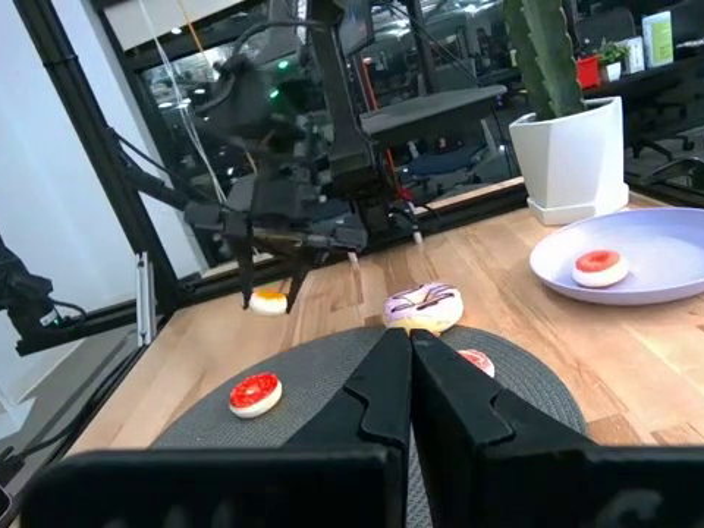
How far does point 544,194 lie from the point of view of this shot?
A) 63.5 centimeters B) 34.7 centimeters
A
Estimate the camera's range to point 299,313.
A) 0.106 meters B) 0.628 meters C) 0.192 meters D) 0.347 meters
B
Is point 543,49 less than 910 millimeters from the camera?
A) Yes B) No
A
